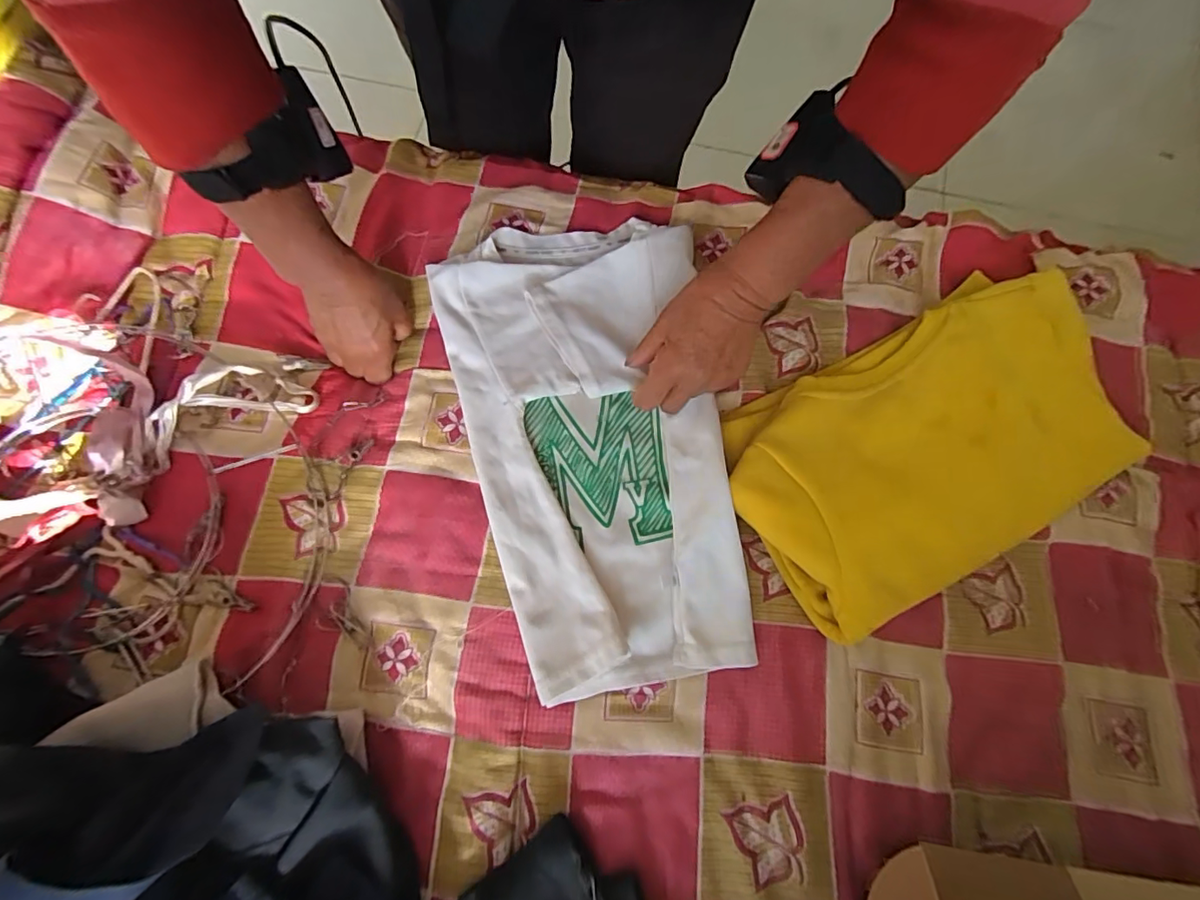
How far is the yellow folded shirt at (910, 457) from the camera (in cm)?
45.2
